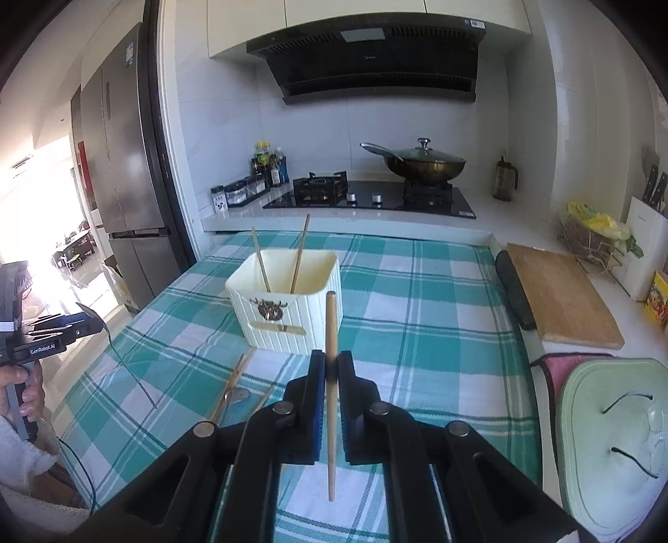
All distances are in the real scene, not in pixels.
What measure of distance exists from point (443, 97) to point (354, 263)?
937 mm

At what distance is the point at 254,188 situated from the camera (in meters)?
1.056

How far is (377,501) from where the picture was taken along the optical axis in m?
0.208

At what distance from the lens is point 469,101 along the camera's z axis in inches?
29.67

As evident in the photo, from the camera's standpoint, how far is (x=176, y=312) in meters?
0.523

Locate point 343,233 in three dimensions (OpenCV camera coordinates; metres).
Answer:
(0.041, -0.167, 0.760)

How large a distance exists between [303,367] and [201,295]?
1.148ft

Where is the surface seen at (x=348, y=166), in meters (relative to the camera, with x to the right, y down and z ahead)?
(0.093, -0.611, 1.176)

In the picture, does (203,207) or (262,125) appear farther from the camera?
(262,125)

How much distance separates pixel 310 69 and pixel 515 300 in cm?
112.3

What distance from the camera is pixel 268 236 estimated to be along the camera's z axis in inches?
31.72

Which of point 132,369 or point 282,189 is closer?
point 132,369

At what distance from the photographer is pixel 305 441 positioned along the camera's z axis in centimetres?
6.4

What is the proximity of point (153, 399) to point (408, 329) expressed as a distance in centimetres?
46.1

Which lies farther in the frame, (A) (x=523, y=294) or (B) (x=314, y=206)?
(B) (x=314, y=206)

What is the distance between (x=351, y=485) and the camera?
0.752 feet

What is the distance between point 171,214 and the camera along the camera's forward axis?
2.787 ft
